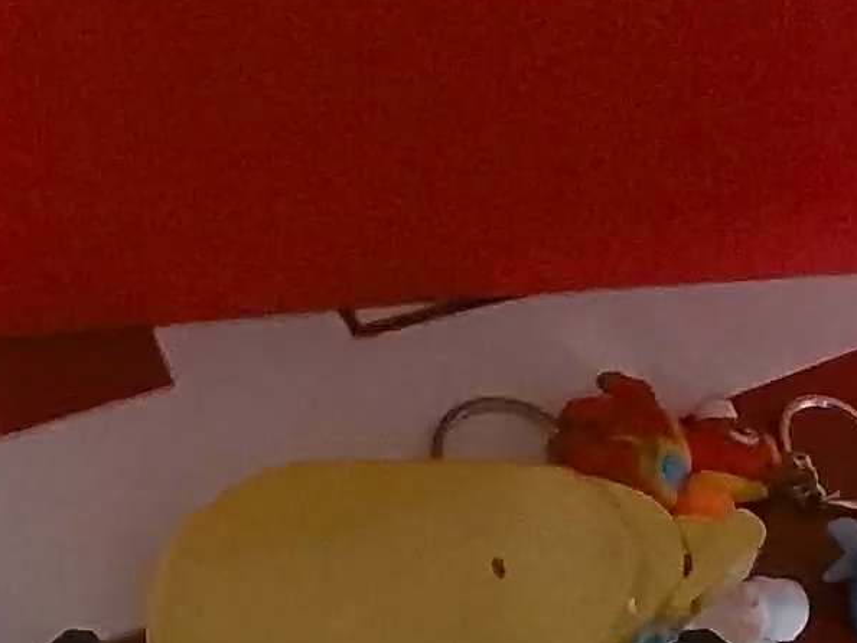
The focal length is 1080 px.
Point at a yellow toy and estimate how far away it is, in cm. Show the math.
Location: (341, 623)
Edges: (147, 628), (685, 621)
Apparent span = √((685 − 147)² + (628 − 621)²) = 538 px
True span ≈ 7.8 cm
Depth = focal length × true span ÷ apparent span = 1080 × 7.8 ÷ 538 = 15.7 cm
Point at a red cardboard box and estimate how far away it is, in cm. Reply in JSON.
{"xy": [149, 69], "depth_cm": 14.0}
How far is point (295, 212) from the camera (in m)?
0.179
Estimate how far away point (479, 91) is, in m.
0.159
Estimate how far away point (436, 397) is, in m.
0.204
